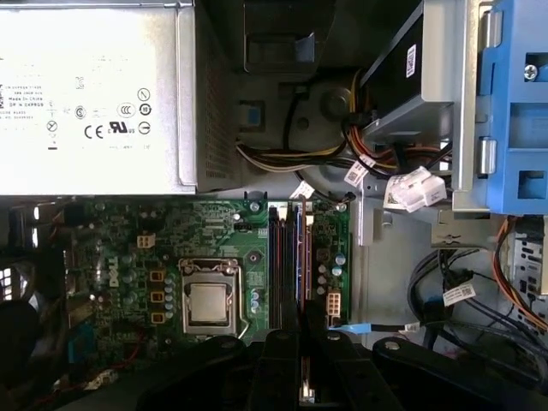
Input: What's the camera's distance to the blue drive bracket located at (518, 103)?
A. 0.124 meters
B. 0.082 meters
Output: A
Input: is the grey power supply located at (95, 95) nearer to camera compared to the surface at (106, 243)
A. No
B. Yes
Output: B
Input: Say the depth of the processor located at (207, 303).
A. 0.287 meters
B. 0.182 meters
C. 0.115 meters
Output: A
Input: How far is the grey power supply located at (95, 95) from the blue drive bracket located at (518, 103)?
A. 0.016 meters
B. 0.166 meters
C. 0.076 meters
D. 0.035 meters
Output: B
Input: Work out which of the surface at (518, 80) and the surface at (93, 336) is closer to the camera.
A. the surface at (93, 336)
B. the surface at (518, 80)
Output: B
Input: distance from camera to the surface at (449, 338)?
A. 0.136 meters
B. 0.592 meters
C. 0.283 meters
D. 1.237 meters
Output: C
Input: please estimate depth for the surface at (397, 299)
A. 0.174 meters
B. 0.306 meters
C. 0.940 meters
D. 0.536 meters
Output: B
